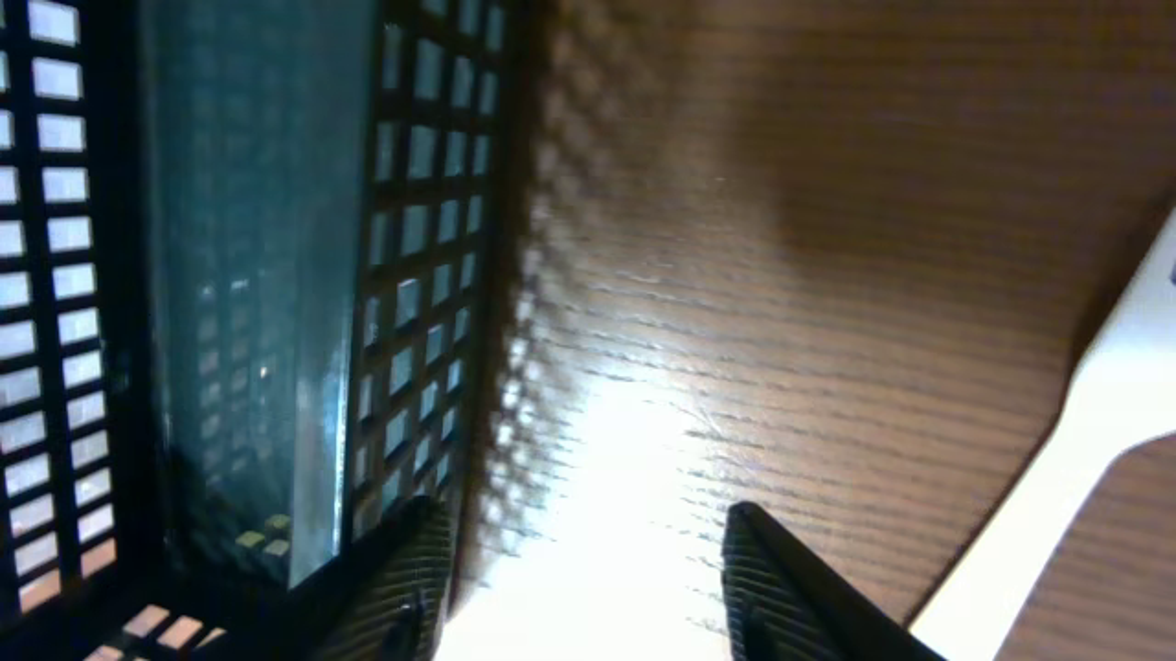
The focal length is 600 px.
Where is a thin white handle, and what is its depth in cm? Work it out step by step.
Position in the image: (961, 625)
Edge pixels: (990, 523), (1046, 564)
Apparent size = sqrt((1046 - 990)**2 + (564 - 523)**2) = 69 px
Actual size ~ 1.7 cm
Distance = focal length * actual size / apparent size = 600 * 1.7 / 69 = 14.8 cm
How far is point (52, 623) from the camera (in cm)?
16.3
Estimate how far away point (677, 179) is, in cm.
13.7
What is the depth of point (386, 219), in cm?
9.3
